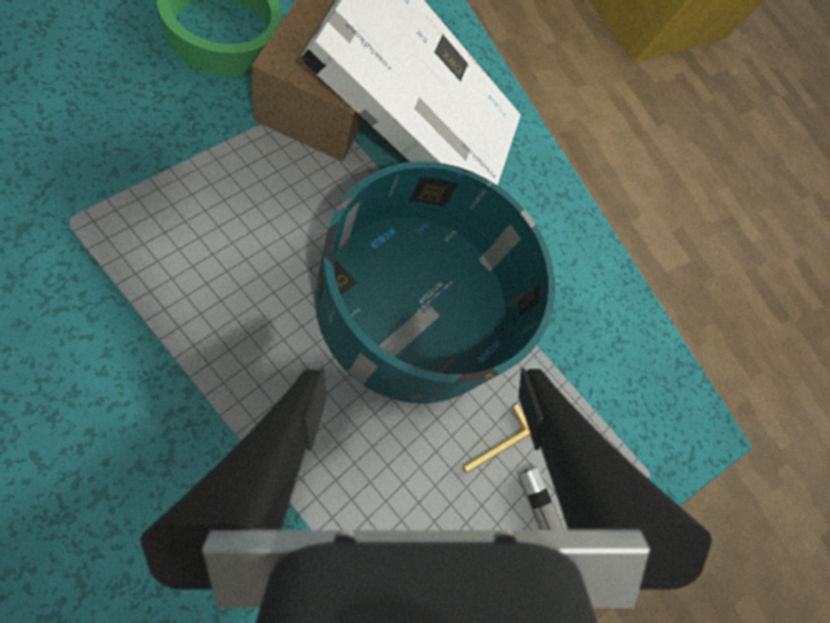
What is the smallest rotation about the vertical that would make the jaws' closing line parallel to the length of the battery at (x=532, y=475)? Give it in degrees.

68

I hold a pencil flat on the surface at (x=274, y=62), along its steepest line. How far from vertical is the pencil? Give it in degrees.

90

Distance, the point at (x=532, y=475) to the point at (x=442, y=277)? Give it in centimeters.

16

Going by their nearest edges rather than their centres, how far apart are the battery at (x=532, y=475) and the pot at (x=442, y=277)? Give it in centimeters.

7

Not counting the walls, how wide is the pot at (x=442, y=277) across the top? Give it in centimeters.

14

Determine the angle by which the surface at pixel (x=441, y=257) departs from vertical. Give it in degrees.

90

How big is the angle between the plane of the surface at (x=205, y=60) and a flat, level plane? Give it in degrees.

90

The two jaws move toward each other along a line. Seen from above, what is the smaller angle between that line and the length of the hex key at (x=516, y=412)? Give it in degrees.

29

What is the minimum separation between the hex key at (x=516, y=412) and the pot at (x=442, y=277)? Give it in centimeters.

3

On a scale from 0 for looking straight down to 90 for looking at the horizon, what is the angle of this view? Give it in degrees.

26

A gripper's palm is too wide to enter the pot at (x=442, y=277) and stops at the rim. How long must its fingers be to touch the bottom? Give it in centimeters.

7

